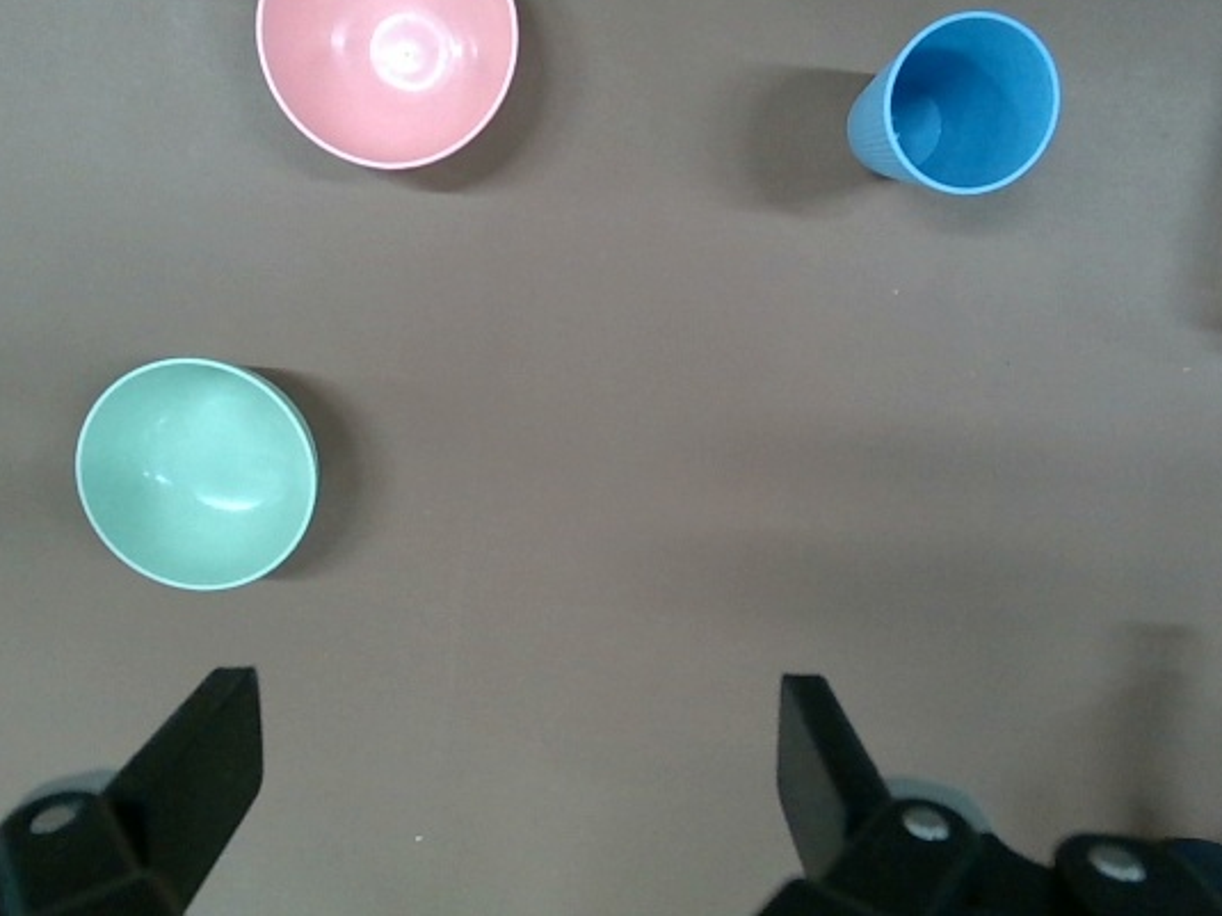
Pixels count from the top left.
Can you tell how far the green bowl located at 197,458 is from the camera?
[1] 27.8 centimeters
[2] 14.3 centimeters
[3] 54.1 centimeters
3
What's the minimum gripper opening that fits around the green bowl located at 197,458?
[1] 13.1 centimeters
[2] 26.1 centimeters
1
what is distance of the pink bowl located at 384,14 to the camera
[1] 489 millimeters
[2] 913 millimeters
1
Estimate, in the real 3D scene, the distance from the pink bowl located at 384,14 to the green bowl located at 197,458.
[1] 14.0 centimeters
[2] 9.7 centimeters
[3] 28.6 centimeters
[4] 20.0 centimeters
3
